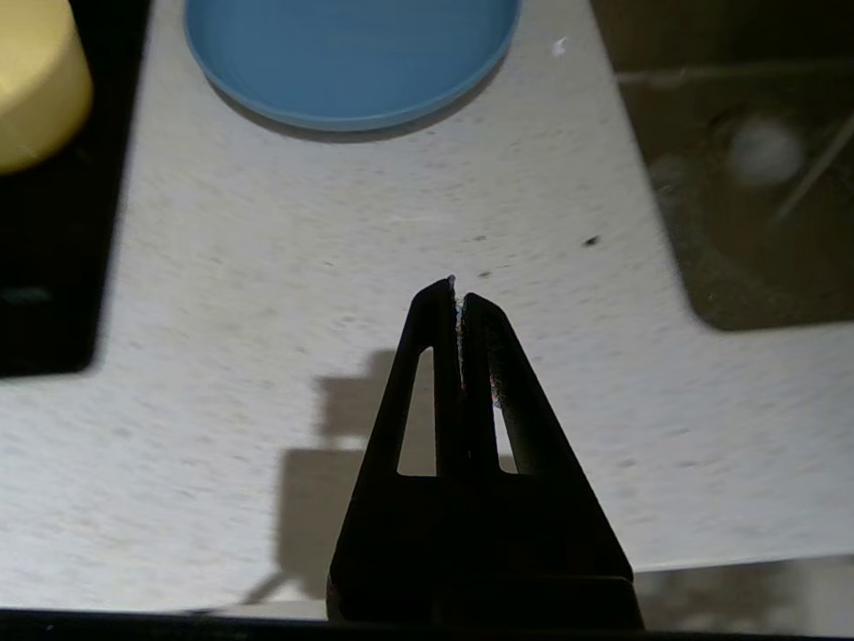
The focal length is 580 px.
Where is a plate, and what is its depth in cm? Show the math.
Position in the image: (350, 53)
Opposite edges: (199, 66), (498, 66)
Apparent span = 498 - 199 = 299 px
True span ~ 16.9 cm
Distance = focal length * true span / apparent span = 580 * 16.9 / 299 = 32.8 cm
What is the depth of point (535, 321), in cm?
28.5
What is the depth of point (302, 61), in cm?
35.1
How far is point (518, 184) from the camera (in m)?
0.317
